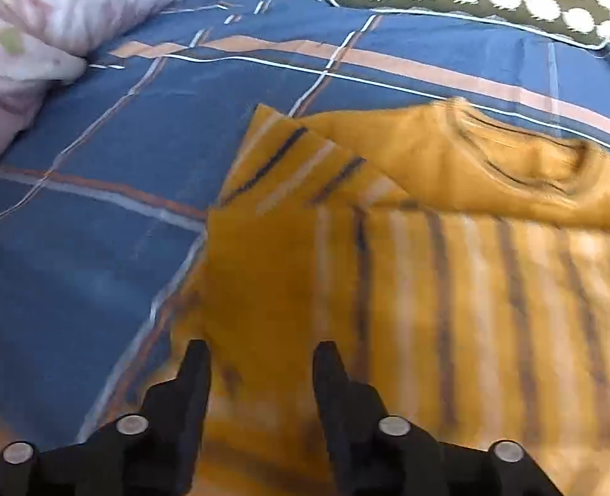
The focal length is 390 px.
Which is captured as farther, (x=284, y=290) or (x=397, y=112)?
(x=397, y=112)

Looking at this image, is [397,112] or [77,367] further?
[397,112]

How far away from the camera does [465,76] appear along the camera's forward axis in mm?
313

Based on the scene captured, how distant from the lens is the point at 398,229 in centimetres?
19.6

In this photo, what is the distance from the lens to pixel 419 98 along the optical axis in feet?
0.967

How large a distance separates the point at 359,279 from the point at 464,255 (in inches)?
2.27

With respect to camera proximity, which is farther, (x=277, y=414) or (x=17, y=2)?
(x=17, y=2)

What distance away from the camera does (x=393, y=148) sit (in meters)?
0.249

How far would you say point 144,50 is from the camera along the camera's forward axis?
0.387m

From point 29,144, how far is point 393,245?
0.355 meters

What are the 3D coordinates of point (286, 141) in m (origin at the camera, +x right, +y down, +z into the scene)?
(-0.011, -0.066, 0.235)

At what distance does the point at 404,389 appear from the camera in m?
0.154

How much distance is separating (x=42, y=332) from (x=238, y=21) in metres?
0.394

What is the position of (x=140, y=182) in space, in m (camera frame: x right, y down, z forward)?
(-0.117, -0.048, 0.259)

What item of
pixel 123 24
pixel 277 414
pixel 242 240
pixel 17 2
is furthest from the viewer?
pixel 123 24

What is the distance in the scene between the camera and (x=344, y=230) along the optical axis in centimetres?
19.4

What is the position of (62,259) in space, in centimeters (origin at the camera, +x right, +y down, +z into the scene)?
(-15.9, 0.8, 22.0)

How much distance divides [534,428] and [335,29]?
39.9cm

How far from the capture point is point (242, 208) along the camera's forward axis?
0.688 ft

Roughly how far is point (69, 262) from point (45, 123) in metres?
0.217

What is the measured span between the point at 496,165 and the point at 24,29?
42.0 cm

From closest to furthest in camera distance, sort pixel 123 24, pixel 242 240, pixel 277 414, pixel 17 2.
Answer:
pixel 277 414 < pixel 242 240 < pixel 17 2 < pixel 123 24

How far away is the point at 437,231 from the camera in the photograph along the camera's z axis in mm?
196
